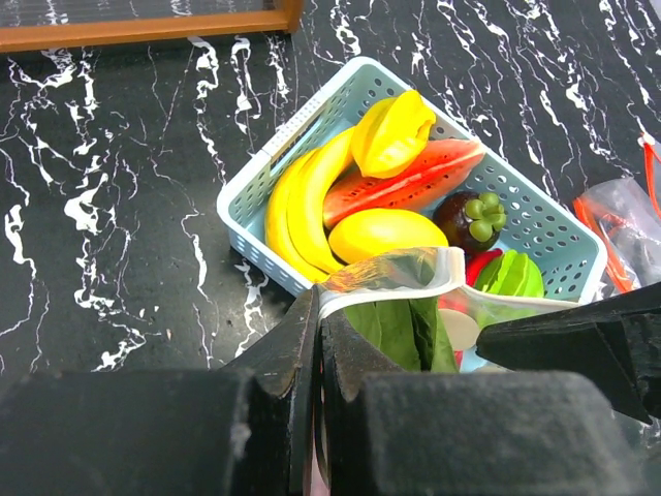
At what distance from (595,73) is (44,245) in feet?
2.297

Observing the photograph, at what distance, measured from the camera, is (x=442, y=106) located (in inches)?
18.90

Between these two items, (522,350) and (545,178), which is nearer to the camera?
(522,350)

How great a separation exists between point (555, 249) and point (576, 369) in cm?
27.5

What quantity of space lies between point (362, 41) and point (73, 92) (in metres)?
0.317

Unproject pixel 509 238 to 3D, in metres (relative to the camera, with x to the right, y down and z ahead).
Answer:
(0.198, -0.014, 0.428)

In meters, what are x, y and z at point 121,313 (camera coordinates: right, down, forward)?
(-0.169, 0.052, 0.337)

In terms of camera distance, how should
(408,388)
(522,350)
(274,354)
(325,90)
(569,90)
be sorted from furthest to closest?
(569,90) > (325,90) > (522,350) > (274,354) > (408,388)

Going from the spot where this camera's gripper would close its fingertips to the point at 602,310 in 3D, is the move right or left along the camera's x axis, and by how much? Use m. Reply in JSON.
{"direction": "right", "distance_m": 0.107}

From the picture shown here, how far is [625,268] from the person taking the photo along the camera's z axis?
42.1 cm

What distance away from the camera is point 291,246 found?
32.8cm

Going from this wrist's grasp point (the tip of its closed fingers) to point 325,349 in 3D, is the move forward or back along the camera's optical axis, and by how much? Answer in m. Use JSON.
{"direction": "back", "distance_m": 0.056}

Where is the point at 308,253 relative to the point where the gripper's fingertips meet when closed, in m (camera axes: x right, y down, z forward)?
(-0.010, -0.017, 0.177)

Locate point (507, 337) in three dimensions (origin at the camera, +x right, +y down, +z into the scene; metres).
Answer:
(0.076, 0.035, 0.165)

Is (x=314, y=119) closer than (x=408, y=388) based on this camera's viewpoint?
No

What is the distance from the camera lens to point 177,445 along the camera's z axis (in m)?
0.029

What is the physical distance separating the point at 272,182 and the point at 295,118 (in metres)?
0.062

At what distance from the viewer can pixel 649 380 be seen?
15.0cm

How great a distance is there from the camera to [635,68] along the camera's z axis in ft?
1.915

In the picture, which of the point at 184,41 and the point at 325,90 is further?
the point at 184,41

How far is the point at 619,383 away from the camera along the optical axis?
0.157m

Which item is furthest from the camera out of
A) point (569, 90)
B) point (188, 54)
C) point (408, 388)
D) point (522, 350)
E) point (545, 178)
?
point (569, 90)

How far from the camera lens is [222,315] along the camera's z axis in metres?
0.355

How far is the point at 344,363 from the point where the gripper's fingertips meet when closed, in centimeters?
6.6

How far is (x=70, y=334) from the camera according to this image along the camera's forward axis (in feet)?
1.063

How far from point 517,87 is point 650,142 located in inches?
7.97

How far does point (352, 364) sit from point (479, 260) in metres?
0.350
